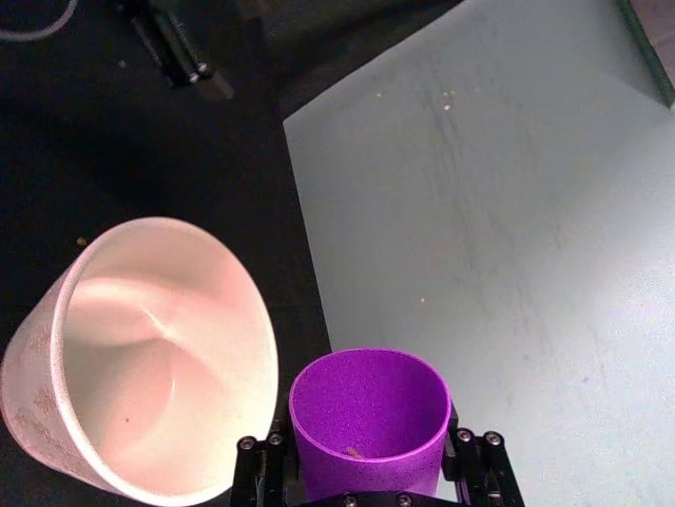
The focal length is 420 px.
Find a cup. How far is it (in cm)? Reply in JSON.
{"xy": [139, 370], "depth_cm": 25.0}
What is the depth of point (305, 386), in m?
0.152
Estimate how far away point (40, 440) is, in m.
0.168
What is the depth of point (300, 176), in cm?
86.9
